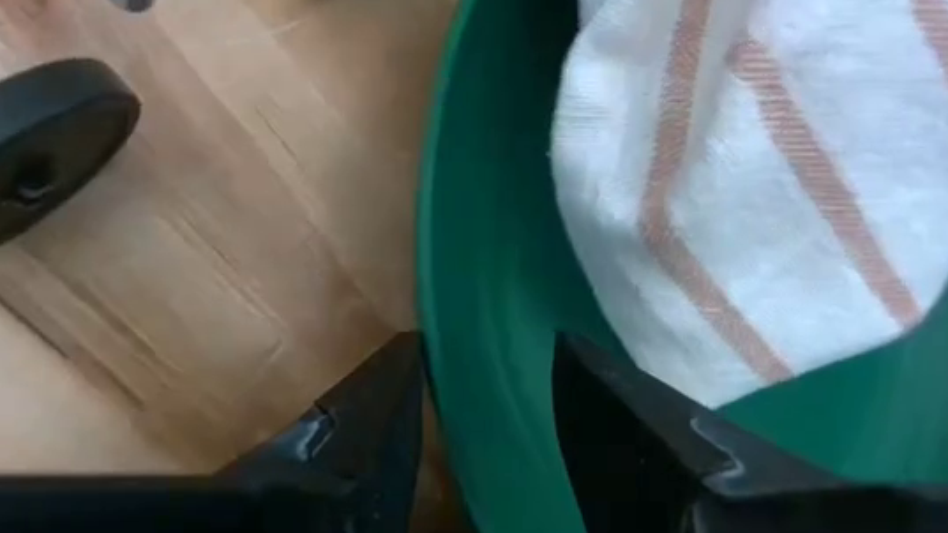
Prompt: Estimate how much forward motion is left before the fingertips draw even with the dark green plate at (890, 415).
Response: 2.2 inches in the pointing direction.

Prompt: Up or down in the image to point at the dark green plate?
Response: Shift down.

Prompt: How far laterally do the gripper fingers have to travel to be aligned with the dark green plate?
Response: Maybe 5.2 inches to the right.

